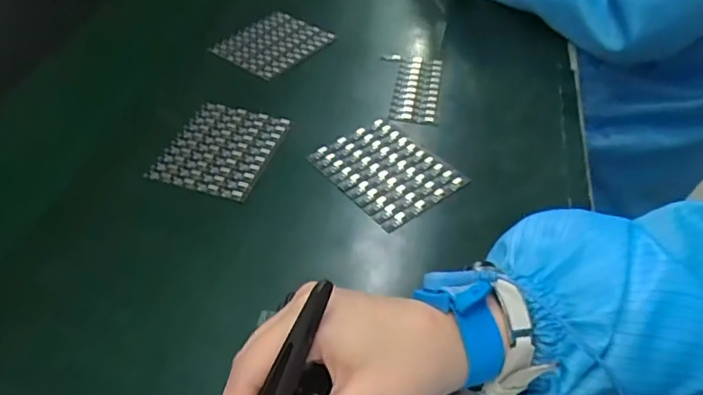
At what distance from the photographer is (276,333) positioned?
23.3cm

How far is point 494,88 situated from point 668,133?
283 millimetres

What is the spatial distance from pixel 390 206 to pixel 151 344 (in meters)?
0.183

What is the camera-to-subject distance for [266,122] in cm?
46.9

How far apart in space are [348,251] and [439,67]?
0.244 metres

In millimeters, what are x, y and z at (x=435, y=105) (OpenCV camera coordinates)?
(75, -81, 503)

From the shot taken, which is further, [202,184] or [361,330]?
[202,184]

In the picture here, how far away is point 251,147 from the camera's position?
1.475ft

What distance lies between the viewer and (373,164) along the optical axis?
1.446 feet

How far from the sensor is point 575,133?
48.5 cm

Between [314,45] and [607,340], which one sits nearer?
[607,340]

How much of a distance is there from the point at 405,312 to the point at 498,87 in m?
0.354

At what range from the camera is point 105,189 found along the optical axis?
1.449ft

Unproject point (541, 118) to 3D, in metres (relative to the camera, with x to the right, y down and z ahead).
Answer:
(0.167, -0.069, 0.499)

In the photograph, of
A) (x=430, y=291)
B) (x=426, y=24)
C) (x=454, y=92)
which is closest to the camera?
(x=430, y=291)

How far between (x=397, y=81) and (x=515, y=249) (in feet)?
0.856

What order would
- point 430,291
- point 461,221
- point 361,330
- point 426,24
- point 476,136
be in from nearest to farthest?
1. point 361,330
2. point 430,291
3. point 461,221
4. point 476,136
5. point 426,24

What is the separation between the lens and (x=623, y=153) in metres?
0.725

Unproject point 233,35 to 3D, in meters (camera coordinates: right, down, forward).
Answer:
(-0.116, -0.160, 0.561)

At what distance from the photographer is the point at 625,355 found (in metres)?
0.257

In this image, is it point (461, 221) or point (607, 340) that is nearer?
point (607, 340)

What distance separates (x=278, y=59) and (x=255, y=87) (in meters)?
0.047

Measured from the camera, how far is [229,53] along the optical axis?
54.0cm
